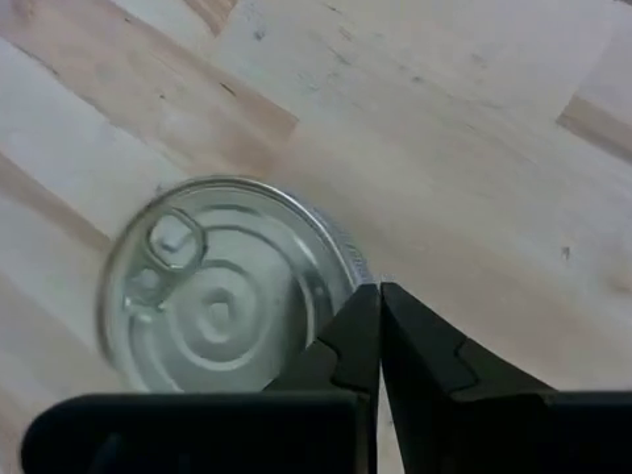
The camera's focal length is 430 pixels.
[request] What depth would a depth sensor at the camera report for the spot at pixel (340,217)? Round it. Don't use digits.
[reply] sixteen centimetres
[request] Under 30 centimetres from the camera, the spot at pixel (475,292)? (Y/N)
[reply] Y
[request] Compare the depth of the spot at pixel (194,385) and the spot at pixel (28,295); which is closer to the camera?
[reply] the spot at pixel (194,385)
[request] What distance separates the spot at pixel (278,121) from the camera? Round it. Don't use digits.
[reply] seventeen centimetres
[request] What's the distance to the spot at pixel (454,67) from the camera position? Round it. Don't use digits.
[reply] fifteen centimetres
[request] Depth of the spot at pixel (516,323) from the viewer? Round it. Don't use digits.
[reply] fourteen centimetres
